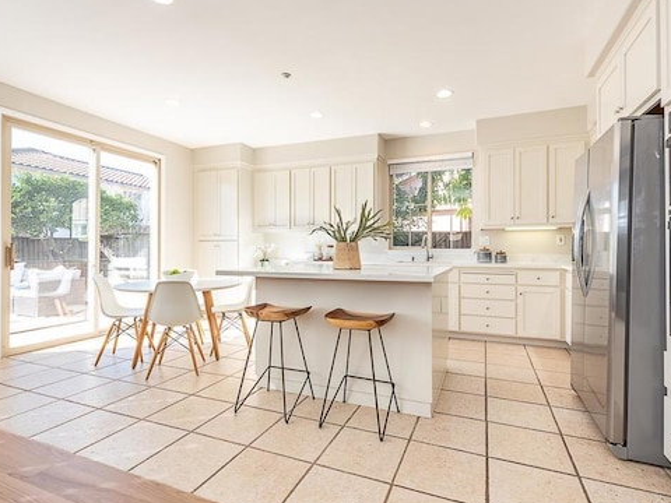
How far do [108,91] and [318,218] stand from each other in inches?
110

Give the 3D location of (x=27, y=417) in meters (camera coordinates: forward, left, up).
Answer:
(2.37, 1.97, -1.06)

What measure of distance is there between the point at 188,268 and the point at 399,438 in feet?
14.8

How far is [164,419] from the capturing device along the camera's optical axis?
233cm

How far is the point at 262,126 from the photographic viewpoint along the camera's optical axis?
4.67 meters

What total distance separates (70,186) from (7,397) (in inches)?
95.7

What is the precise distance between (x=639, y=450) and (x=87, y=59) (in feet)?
15.1

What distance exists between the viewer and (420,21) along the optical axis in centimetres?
248

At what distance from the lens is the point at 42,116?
12.6 feet

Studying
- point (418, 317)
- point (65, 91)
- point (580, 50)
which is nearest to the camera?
point (418, 317)

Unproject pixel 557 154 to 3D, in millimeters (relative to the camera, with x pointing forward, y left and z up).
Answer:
(4017, -2491, 1088)

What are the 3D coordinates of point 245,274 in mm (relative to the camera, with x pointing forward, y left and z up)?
(2532, 620, -160)

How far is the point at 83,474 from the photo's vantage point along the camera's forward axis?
70.4 inches

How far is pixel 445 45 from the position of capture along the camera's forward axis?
277cm

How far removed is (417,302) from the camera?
2349mm

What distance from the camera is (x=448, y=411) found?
2.42 meters

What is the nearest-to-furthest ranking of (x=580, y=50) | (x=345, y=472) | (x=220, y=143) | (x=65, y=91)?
(x=345, y=472) < (x=580, y=50) < (x=65, y=91) < (x=220, y=143)

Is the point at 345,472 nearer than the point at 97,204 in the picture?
Yes

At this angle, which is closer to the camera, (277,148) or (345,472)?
(345,472)

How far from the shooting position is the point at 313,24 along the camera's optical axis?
2.53 meters

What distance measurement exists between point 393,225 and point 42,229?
4177 millimetres

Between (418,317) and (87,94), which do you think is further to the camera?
(87,94)

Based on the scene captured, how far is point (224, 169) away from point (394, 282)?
4.01 m
